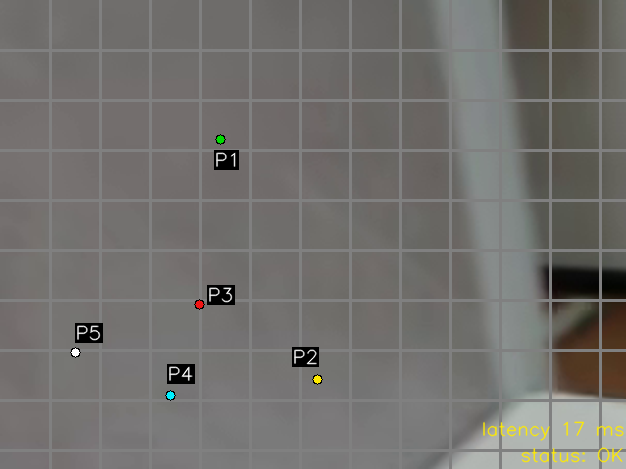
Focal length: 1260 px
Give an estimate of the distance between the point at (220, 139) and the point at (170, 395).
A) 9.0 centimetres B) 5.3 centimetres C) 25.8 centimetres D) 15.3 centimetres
D
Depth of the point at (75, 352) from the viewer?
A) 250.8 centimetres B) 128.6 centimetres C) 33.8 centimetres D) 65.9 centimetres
D
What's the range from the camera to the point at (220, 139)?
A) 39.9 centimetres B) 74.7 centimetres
B
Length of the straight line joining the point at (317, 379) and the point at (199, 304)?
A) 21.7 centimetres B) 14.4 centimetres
B
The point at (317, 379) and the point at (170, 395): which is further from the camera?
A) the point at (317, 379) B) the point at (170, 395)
A
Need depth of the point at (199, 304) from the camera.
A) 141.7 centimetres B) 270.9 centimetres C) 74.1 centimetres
C
